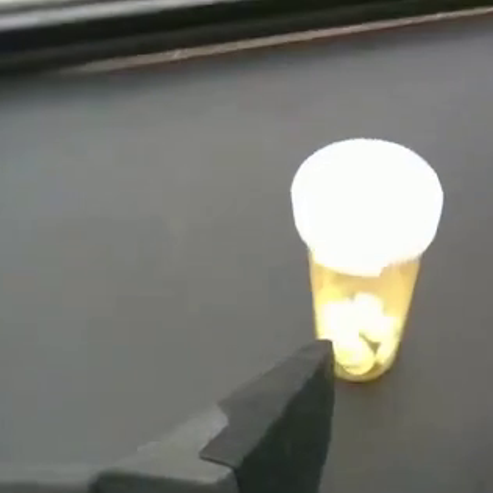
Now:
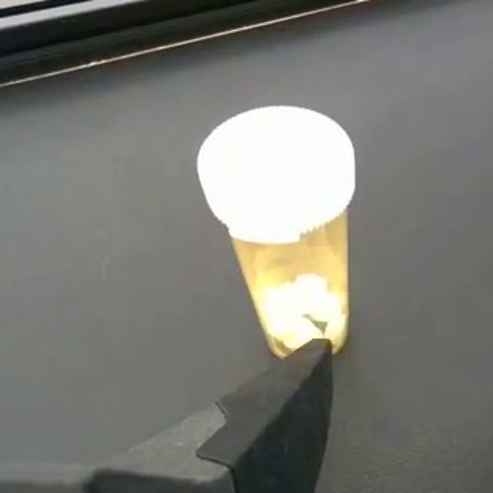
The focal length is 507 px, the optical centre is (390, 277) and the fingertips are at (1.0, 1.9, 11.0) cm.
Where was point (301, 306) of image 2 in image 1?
[363, 329]
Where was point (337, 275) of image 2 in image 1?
[399, 300]
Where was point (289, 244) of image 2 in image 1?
[370, 277]
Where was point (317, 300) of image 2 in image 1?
[379, 324]
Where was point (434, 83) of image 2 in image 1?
out of view
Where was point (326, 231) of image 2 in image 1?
[401, 264]
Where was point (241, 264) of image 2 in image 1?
[314, 284]
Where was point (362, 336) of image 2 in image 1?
[409, 355]
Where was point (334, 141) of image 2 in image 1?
[425, 186]
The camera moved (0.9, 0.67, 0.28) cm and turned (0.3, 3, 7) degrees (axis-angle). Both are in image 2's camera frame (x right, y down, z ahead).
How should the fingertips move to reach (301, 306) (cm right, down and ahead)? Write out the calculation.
In image 1: (363, 329)
Lens distortion: small
With the camera's turn undone = (363, 329) rotated by (-0.3, -3, -7) degrees = (343, 336)
Parallax in x = 343 - 301 = 42 px
Pixels from centre = 343 - 390 = -47 px
Depth = (focal length × move right - pixels from centre × move ahead) / parallax = (507 × 0.9 - (-47) × 0.28) / 42 = (456.3 - (-13.16)) / 42 = 469.46 / 42 = 11.2 cm
Right of the camera = (x - centre x) × depth / focal length = (301 - 390) × 11.2 / 507 = -2.0 cm
Down from the camera = (y - centre y) × depth / focal length = (306 - 277) × 11.2 / 507 = 0.6 cm
From the fingertips = (right, down, depth) - fingertips = (-2.0, 0.6, 11.2) - (1.0, 1.9, 11.0) = (-3.0, -1.3, 0.2) cm
Between the fingers? maybe
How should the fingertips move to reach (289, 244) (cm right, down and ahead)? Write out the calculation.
In image 1: (370, 277)
Lens distortion: small
With the camera's turn undone = (370, 277) rotated by (-0.3, -3, -7) degrees = (344, 284)
Parallax in x = 344 - 289 = 55 px
Pixels from centre = 344 - 390 = -46 px
Depth = (focal length × move right - pixels from centre × move ahead) / parallax = (507 × 0.9 - (-46) × 0.28) / 55 = (456.3 - (-12.88)) / 55 = 469.18 / 55 = 8.5 cm
Right of the camera = (x - centre x) × depth / focal length = (289 - 390) × 8.5 / 507 = -1.7 cm
Down from the camera = (y - centre y) × depth / focal length = (244 - 277) × 8.5 / 507 = -0.6 cm
From the fingertips = (right, down, depth) - fingertips = (-1.7, -0.6, 8.5) - (1.0, 1.9, 11.0) = (-2.7, -2.5, -2.5) cm
Between the fingers? no
